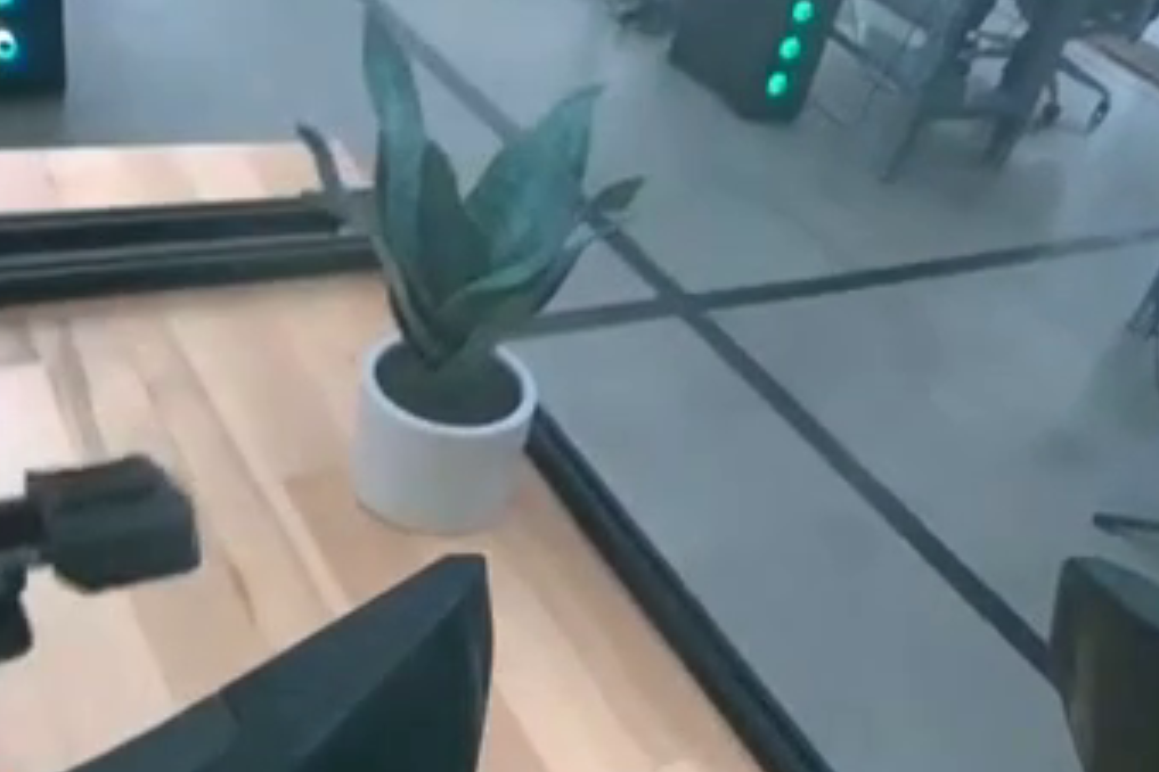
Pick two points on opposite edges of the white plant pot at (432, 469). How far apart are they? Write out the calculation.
Actual size: about 9.0 cm
Edges: (356, 427), (522, 449)
Size in pixels = sqrt((522 - 356)^2 + (449 - 427)^2) = 167 px
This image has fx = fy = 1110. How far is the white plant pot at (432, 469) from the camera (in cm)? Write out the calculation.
Distance = focal length * actual size / size in pixels = 1110 * 9.0 / 167 = 59.8 cm
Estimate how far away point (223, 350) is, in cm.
69.1
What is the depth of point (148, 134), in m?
2.526
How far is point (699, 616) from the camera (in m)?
0.608
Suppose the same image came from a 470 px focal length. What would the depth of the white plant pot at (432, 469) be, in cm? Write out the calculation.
Distance = focal length * actual size / size in pixels = 470 * 9.0 / 167 = 25.3 cm
